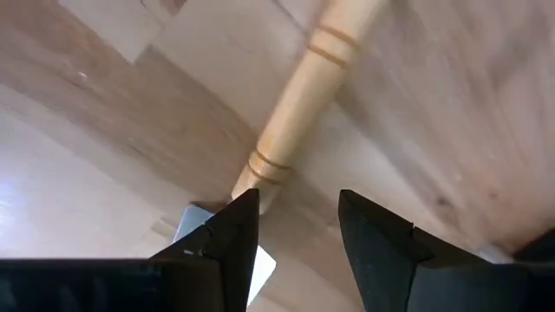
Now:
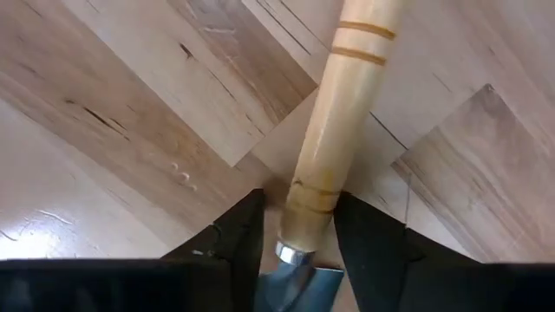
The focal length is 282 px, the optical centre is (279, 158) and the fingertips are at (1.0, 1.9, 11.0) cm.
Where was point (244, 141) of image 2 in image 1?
[141, 30]
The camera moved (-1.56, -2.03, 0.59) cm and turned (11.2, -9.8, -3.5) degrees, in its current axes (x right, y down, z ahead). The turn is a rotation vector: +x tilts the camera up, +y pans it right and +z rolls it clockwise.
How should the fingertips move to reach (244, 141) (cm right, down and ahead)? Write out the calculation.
Same point in image 1: (141, 30)
Lens distortion: small
Corrected for the turn = (141, 30) rotated by (-11.2, 9.8, 3.5) degrees = (209, 92)
Disparity in y = 92 - 141 = -49 px
Pixels from centre = 92 - 158 = -66 px
Depth = (focal length · move down - pixels from centre · move ahead) / disparity = (282 · (-2.03) - (-66) · 0.59) / (-49) = (-572.46 - (-38.94)) / (-49) = -533.52 / (-49) = 10.9 cm
Right of the camera = (x - centre x) · depth / focal length = (244 - 279) · 10.9 / 282 = -1.4 cm
Down from the camera = (y - centre y) · depth / focal length = (141 - 158) · 10.9 / 282 = -0.7 cm
Offset = (right, down, depth) - fingertips = (-1.4, -0.7, 10.9) - (1.0, 1.9, 11.0) = (-2.4, -2.6, -0.1) cm
If I closed now, would that point be between the fingertips? no
